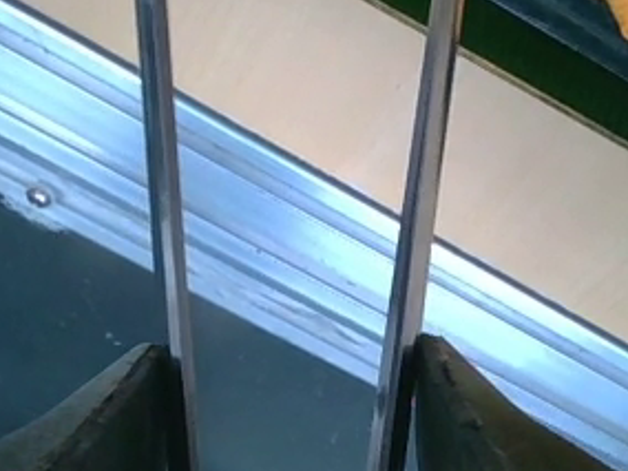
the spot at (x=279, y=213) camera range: 34.4 cm.
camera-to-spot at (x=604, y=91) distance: 26.6 cm.
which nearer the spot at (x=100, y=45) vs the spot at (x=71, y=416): The spot at (x=71, y=416).
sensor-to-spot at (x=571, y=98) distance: 26.1 cm.
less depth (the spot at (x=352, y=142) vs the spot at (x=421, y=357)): The spot at (x=421, y=357).
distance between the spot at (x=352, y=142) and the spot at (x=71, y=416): 22.0 cm.
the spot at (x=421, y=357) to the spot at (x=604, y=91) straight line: 16.3 cm.
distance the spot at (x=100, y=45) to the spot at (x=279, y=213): 9.2 cm.
